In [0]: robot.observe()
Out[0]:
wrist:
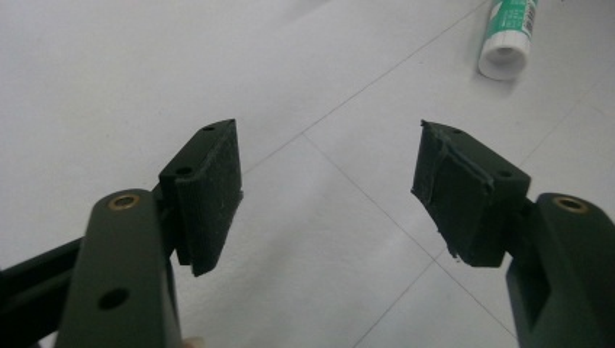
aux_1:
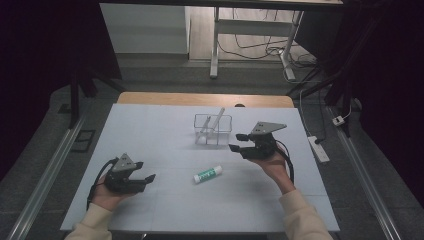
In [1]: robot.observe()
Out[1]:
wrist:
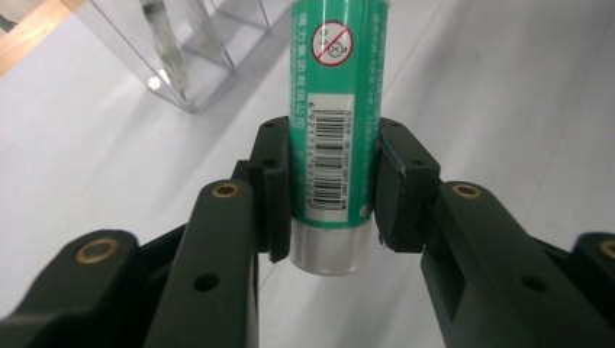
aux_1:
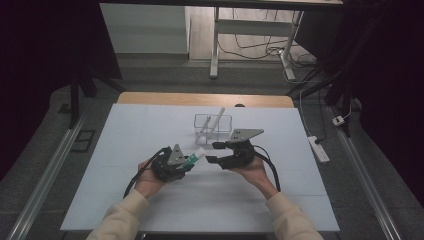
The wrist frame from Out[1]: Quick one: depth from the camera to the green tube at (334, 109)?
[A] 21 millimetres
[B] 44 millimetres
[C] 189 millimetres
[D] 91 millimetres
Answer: [D] 91 millimetres
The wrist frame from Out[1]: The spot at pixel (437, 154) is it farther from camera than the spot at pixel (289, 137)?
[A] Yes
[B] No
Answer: [A] Yes
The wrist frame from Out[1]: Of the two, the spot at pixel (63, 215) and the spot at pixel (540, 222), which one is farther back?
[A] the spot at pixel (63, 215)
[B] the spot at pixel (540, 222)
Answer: [A] the spot at pixel (63, 215)
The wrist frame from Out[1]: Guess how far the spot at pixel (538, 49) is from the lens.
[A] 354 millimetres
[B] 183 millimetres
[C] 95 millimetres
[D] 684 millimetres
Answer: [B] 183 millimetres
